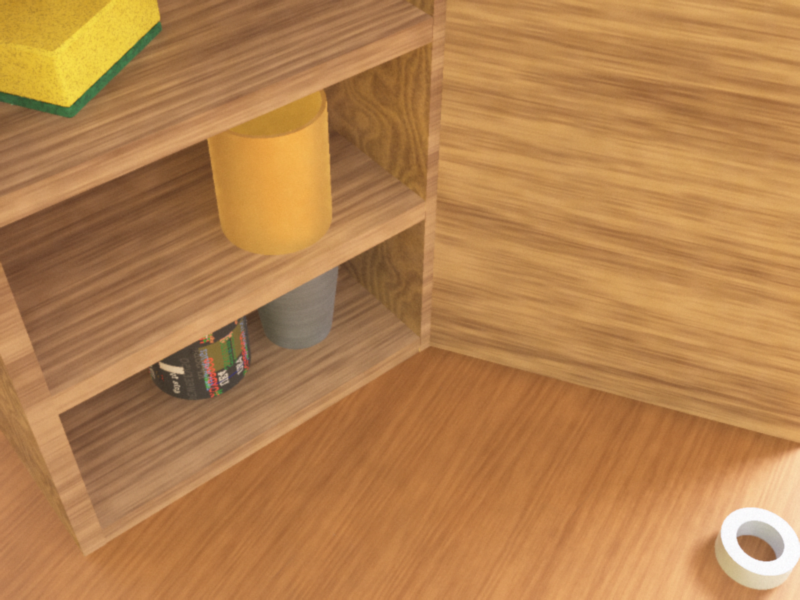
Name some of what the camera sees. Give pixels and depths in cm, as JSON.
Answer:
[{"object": "mug", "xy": [275, 178], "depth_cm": 60.5}]

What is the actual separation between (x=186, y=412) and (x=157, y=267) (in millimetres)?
142

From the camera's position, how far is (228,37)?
1.871 ft

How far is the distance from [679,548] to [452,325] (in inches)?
9.24

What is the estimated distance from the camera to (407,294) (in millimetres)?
774

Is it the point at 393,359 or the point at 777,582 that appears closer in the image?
the point at 777,582

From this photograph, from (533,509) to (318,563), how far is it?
6.12 inches

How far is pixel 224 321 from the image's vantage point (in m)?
0.624

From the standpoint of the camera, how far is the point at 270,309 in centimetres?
74.6

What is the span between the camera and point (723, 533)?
2.186 ft

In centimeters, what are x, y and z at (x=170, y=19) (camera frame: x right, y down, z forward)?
(-13.5, -16.5, 58.4)

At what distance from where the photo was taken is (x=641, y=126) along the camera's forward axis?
1.969 ft

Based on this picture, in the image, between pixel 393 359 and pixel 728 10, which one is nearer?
pixel 728 10

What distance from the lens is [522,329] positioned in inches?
29.72

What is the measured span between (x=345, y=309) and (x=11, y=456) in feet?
0.908

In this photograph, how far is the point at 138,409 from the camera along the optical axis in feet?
2.418

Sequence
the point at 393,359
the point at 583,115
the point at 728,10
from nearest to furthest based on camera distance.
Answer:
the point at 728,10 < the point at 583,115 < the point at 393,359

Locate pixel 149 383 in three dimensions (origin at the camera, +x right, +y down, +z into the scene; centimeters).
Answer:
(-19.1, 6.4, 75.5)
